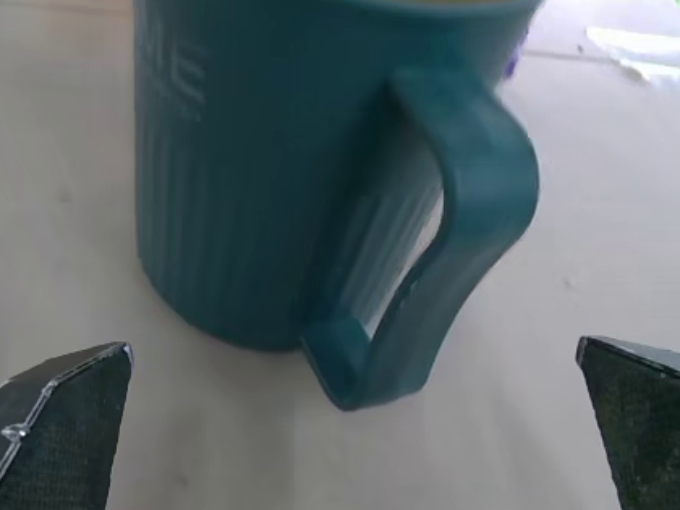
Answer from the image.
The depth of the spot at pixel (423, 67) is 0.10 metres.
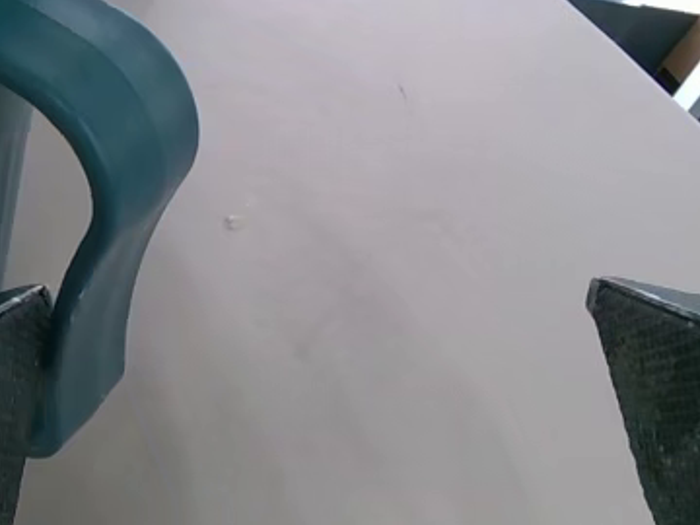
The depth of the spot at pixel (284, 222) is 0.19 metres.
